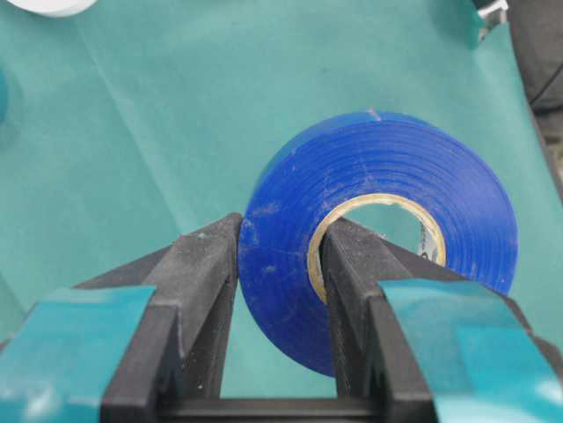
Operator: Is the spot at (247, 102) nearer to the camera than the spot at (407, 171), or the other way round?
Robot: The spot at (407, 171)
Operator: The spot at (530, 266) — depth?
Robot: 37.0 cm
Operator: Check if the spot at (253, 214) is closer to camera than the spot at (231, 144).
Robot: Yes
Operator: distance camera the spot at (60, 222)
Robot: 37.6 cm
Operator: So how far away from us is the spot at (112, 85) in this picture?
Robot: 36.1 cm
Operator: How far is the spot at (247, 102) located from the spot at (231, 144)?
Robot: 2.8 cm
